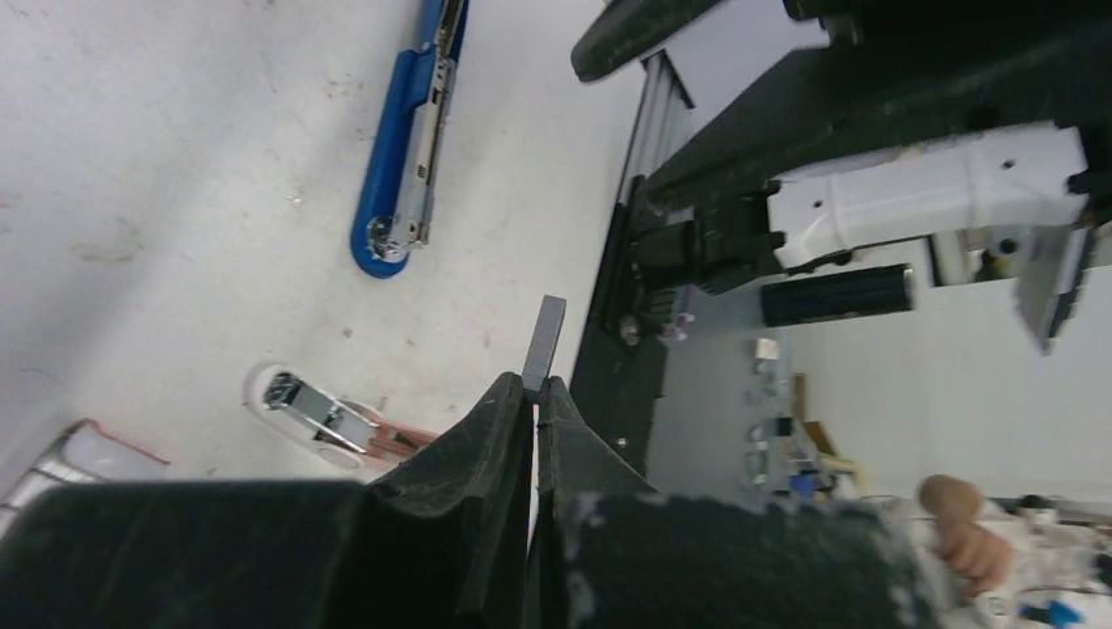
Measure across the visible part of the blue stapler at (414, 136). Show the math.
True size ~ 3.7 cm
Edges: (378, 128), (438, 142)
Size in pixels = sqrt((438 - 378)**2 + (142 - 128)**2) = 62 px
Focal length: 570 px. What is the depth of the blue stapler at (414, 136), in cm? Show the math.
Depth = focal length * true size / size in pixels = 570 * 3.7 / 62 = 34.0 cm
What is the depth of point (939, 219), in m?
0.403
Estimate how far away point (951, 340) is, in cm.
221.2
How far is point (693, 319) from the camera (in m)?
0.672
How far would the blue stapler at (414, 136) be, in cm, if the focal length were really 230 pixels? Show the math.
Depth = focal length * true size / size in pixels = 230 * 3.7 / 62 = 13.7 cm
